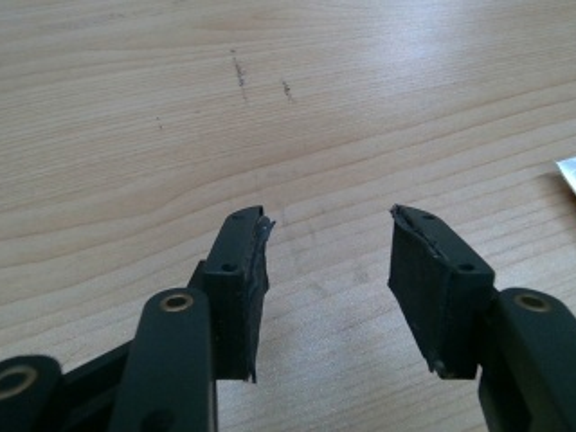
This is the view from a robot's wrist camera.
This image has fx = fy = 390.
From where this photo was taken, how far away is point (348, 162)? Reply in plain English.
It's about 6.8 inches away.

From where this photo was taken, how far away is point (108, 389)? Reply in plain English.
It's about 2.5 inches away.

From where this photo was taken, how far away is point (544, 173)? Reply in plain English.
It's about 6.6 inches away.

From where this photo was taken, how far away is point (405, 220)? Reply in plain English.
It's about 3.8 inches away.

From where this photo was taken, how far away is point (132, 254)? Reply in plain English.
It's about 6.0 inches away.

